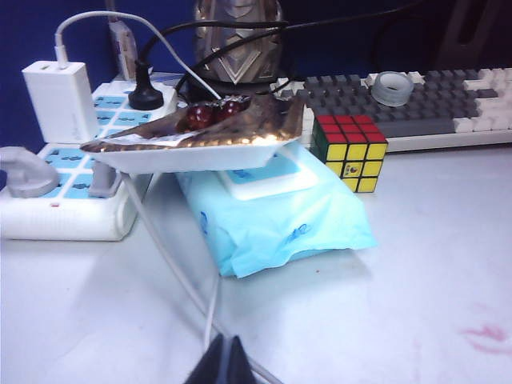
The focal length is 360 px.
Should the robot move its gripper left or right to line up with the colour cube located at 349,144?
Answer:
Right
Taking the power strip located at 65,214 as the reference point, is the light-blue tissue pack to the right or to the left in the picture?
Answer:
Right
Against the light-blue tissue pack, is the colour cube located at 349,144 down or up in the picture?
Answer:
Up
To place the power strip at the colour cube located at 349,144, would a person move it down or up in the picture?
Answer:
Up
